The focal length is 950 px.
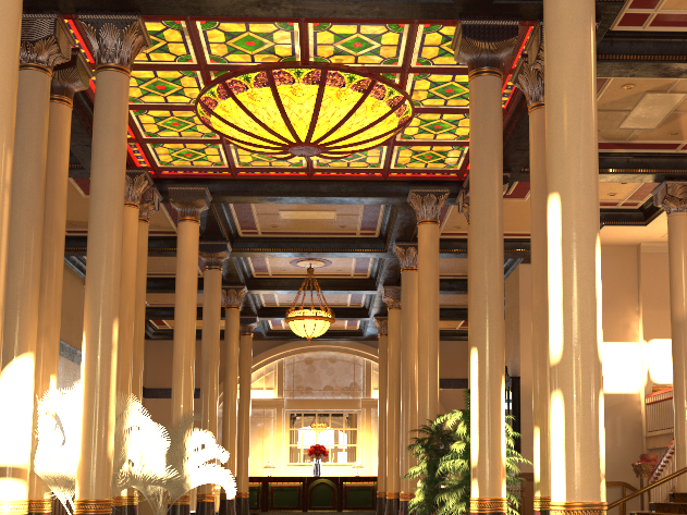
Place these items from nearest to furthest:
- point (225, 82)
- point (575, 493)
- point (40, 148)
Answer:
point (575, 493) → point (40, 148) → point (225, 82)

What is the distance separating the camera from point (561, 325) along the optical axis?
617 centimetres

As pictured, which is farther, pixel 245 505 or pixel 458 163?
pixel 245 505

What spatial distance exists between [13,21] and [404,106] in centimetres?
690

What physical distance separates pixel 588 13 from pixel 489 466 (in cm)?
453

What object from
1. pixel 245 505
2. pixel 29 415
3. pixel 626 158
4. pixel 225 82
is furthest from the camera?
pixel 245 505

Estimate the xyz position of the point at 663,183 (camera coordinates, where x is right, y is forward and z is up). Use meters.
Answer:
(5.13, 15.29, 1.17)

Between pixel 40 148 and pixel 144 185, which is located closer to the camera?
pixel 40 148

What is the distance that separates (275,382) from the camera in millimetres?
31166

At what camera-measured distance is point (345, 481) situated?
2754 cm

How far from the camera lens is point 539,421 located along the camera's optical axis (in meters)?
10.2

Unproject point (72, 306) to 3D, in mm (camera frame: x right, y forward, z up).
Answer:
(-6321, 22360, -1172)

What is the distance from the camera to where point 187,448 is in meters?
14.4

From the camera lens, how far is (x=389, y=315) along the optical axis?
2301cm

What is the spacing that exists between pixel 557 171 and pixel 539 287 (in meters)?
4.33

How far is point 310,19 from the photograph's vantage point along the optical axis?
10827mm

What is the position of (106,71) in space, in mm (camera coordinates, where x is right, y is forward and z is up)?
(-2476, 10164, 1905)

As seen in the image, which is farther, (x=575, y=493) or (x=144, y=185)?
(x=144, y=185)

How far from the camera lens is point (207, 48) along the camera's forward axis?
1159 cm

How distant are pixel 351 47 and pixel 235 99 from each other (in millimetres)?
1718

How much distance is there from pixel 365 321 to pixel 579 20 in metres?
22.6

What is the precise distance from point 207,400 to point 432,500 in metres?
5.96

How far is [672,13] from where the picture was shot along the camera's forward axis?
10.7m
